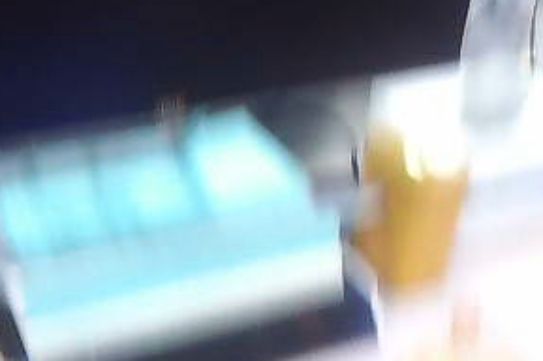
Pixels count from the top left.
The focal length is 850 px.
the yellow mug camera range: 692 mm
